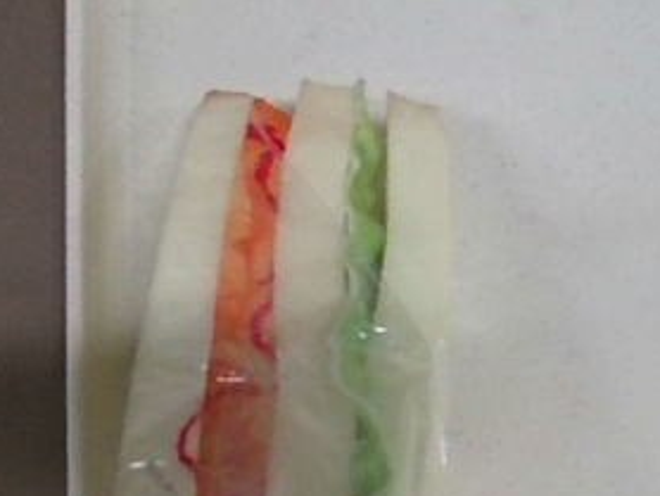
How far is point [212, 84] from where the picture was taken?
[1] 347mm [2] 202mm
[2] 202mm
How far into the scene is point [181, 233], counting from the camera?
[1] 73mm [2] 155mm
[2] 155mm
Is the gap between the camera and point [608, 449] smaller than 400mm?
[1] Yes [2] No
[1] Yes
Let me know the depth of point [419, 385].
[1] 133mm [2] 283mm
[1] 133mm
